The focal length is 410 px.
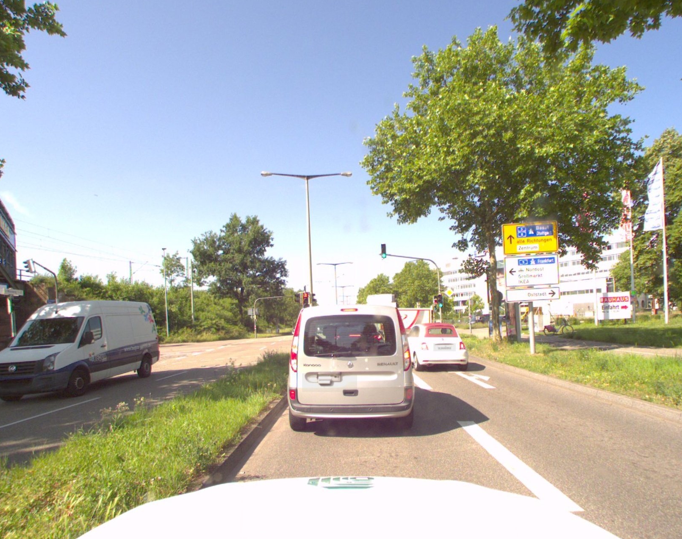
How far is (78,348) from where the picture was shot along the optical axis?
34.9 feet

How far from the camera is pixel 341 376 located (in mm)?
5442

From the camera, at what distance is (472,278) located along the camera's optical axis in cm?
1950

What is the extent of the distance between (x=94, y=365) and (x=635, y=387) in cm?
1309

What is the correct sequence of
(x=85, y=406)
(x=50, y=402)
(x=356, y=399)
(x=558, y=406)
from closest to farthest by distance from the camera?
(x=356, y=399) < (x=558, y=406) < (x=85, y=406) < (x=50, y=402)

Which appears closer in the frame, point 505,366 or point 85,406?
point 85,406

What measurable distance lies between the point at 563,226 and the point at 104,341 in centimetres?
1722

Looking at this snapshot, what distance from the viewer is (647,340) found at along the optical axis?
18817 millimetres

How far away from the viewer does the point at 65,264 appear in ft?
138

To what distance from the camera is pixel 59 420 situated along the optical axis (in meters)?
7.12

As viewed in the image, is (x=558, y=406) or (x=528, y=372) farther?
(x=528, y=372)

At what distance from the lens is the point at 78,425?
261 inches

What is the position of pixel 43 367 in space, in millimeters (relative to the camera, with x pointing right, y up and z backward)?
(-7532, -2442, -10052)

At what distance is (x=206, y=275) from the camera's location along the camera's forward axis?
72659 mm

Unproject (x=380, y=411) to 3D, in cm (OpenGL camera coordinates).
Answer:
(51, -184, -521)

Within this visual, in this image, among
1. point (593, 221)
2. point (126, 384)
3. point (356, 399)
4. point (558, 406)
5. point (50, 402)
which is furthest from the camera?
point (593, 221)

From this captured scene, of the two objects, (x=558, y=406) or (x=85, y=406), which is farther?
(x=85, y=406)

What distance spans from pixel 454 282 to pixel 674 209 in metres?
41.8

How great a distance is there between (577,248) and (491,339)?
5.19 metres

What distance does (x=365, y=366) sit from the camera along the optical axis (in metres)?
5.34

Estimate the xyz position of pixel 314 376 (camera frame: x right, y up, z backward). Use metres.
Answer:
(-0.36, -1.43, -5.39)

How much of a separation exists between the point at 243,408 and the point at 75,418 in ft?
12.7

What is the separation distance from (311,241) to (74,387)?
15.8m
